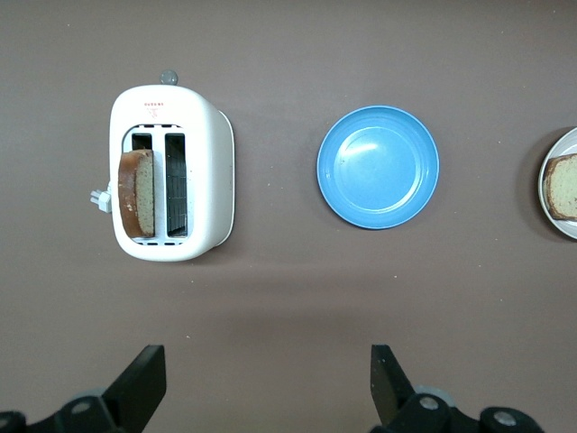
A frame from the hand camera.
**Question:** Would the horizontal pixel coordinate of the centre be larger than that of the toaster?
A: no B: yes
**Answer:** B

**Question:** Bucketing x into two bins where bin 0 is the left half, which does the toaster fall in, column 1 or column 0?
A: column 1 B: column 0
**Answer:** B

